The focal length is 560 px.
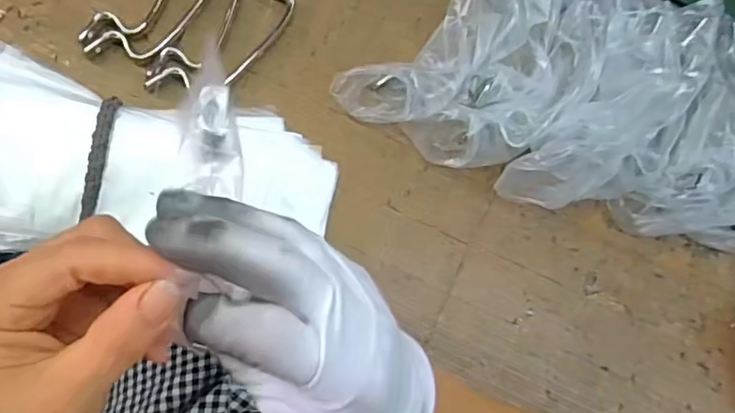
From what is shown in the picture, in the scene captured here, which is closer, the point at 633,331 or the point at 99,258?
the point at 99,258

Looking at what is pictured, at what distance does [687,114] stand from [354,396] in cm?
33.9

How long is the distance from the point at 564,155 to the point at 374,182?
0.394ft

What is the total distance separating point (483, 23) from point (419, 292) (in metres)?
0.187

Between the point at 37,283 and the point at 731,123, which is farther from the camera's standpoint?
the point at 731,123

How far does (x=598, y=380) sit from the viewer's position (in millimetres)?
408

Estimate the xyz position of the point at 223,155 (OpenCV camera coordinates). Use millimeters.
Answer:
(-72, -25, 270)

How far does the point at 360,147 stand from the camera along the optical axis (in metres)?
0.393

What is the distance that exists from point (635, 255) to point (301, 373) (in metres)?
0.310

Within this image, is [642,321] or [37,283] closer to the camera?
[37,283]

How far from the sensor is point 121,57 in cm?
36.8

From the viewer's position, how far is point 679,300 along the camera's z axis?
425 millimetres

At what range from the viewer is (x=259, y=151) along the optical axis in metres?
0.364

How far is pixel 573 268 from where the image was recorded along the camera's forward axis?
1.356 feet

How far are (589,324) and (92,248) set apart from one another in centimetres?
34.0

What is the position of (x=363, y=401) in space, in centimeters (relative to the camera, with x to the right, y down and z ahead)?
(-0.2, 7.0, 20.2)

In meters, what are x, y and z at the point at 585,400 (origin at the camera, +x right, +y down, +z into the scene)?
(0.147, 0.133, 0.403)

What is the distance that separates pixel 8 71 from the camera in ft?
1.114

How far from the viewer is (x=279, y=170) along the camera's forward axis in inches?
14.44

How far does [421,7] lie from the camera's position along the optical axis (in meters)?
0.412

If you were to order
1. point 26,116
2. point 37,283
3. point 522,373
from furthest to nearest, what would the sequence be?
point 522,373 > point 26,116 > point 37,283

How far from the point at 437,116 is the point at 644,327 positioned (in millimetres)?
208

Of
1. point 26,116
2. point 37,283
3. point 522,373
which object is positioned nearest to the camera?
point 37,283
